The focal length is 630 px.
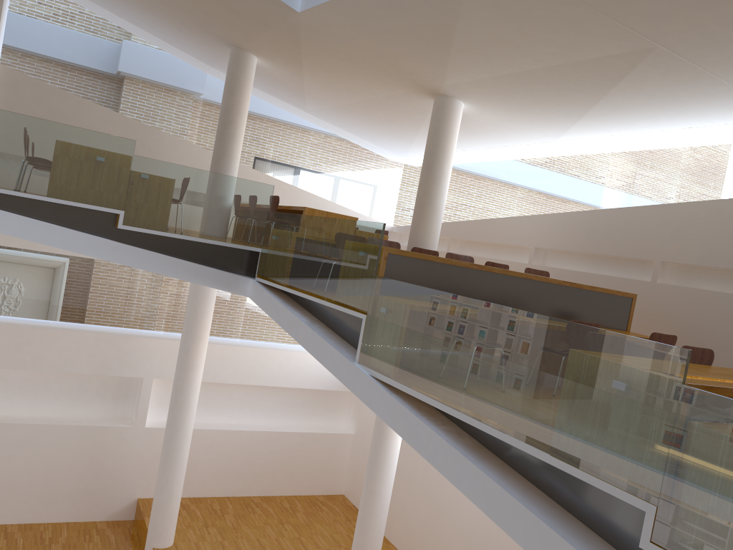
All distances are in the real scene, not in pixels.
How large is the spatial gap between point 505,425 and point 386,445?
17.5ft

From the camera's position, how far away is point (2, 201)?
6.57m

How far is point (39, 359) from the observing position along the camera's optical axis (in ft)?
35.1

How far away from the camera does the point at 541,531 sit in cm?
355

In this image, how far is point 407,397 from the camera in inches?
196

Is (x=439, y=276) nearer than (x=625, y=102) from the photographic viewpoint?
Yes

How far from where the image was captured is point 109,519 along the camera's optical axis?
37.8 ft

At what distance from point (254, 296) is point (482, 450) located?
390 cm

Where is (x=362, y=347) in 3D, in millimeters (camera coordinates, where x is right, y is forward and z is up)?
(-34, 5414, -620)

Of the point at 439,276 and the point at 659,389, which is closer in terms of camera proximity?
the point at 659,389

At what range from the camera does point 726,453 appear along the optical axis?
2.80 meters

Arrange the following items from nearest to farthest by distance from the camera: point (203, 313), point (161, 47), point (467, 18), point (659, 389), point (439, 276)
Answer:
point (659, 389), point (439, 276), point (467, 18), point (203, 313), point (161, 47)

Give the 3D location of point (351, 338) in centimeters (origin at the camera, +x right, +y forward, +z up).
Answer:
(-14, 603, -60)

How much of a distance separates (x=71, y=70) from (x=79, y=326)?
4.35 m

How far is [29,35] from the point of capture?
10.3 m

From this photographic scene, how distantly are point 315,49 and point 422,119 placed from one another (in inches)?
94.8

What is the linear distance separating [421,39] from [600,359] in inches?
189

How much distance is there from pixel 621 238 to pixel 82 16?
923 centimetres

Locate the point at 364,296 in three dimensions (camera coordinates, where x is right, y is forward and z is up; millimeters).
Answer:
(-15, 5497, -183)

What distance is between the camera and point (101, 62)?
10821 mm

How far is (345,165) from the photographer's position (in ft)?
42.8

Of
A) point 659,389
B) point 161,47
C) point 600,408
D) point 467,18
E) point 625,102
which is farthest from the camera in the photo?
point 161,47

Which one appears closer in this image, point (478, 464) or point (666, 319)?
point (478, 464)
